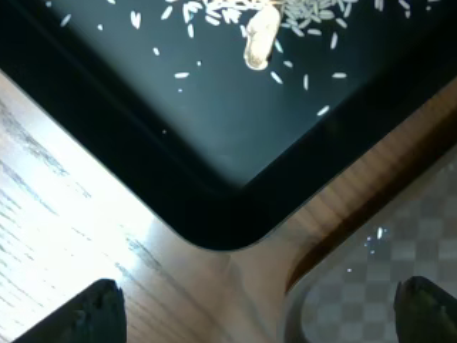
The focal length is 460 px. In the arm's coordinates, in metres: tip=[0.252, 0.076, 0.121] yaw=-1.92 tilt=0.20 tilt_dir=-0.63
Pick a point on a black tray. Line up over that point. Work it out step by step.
Black tray: pixel (222, 151)
Going straight down, the gripper lands at: (240, 138)
Error right in the image ≈ -0.008 m
Error up in the image ≈ -0.006 m
Image right, in the arm's axes = (cos(yaw), sin(yaw)) = (cos(-1.92), sin(-1.92)) = (-0.342, -0.940)
Image up, in the arm's axes = (-sin(yaw), cos(yaw)) = (0.940, -0.342)
Move = error right × image right + error up × image up = -0.008 × (-0.342, -0.940) + (-0.006) × (0.940, -0.342) = (-0.003, 0.010) m
Goal = tip + move = (0.252, 0.076) + (-0.003, 0.010) = (0.249, 0.086) m
Length of the move = √((-0.003)² + 0.010²) = 0.010 m
Lined up already (within 0.02 m)? 0.010 < 0.02, so yes
